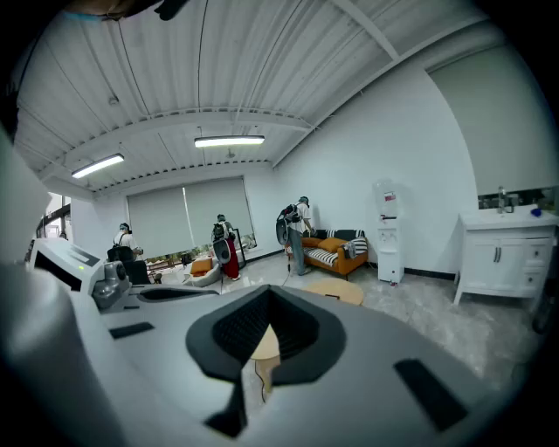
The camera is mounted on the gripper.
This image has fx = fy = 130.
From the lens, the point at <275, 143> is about 286.5 cm away.
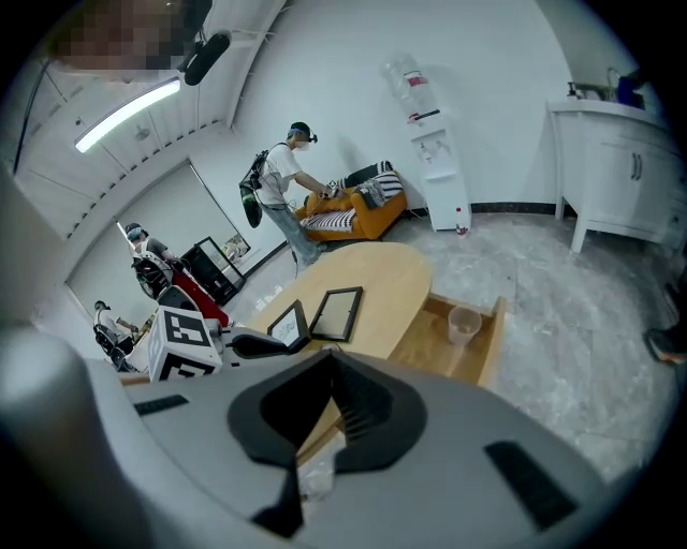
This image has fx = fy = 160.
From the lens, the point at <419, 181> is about 125.9 cm away.
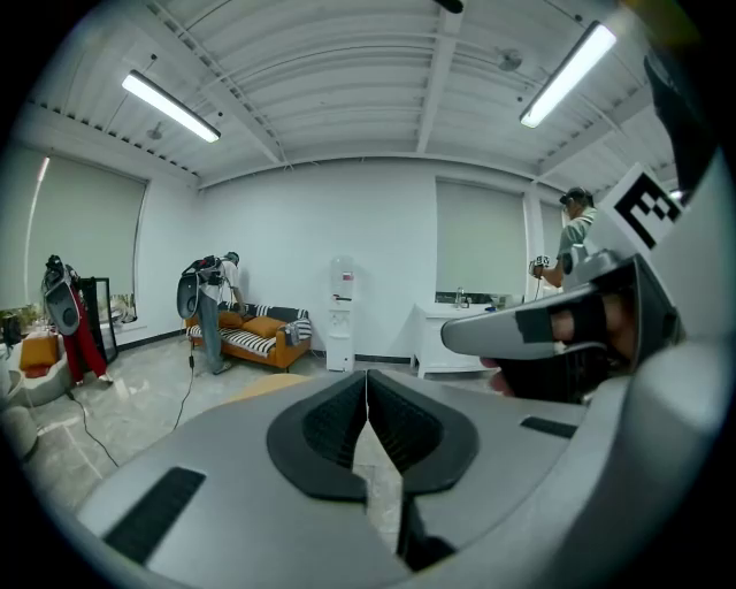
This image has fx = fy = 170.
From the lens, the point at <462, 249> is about 205.5 cm away.
